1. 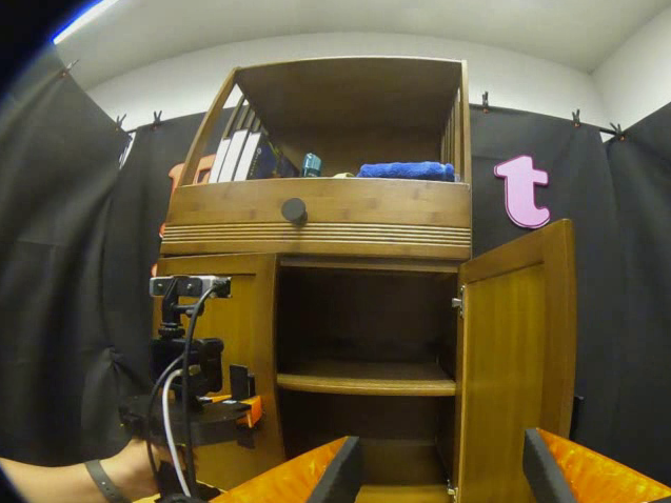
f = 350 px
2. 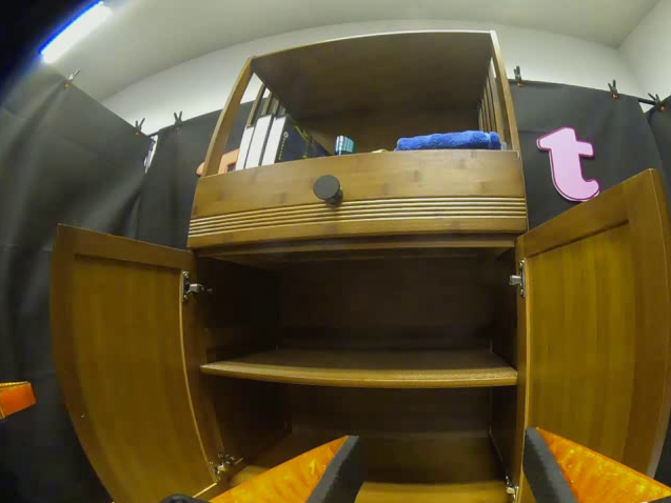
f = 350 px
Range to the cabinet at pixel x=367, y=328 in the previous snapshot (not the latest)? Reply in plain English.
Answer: The cabinet at pixel x=367, y=328 in the previous snapshot (not the latest) sits 829 mm from the camera.
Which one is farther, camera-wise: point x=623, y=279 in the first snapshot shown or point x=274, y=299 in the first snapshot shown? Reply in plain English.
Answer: When point x=623, y=279 in the first snapshot shown and point x=274, y=299 in the first snapshot shown are compared by camera distance, the farther is point x=623, y=279 in the first snapshot shown.
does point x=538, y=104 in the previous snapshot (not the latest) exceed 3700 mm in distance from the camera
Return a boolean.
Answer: false
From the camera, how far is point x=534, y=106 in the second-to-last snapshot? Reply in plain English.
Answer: The distance between the lens and point x=534, y=106 in the second-to-last snapshot is 1628 mm.
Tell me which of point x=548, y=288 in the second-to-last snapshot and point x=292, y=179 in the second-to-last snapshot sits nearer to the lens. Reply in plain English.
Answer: Comparing point x=548, y=288 in the second-to-last snapshot and point x=292, y=179 in the second-to-last snapshot, the smaller distance from the camera belongs to point x=548, y=288 in the second-to-last snapshot.
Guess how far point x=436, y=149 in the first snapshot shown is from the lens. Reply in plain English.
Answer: The distance from the camera to point x=436, y=149 in the first snapshot shown is 926 mm.
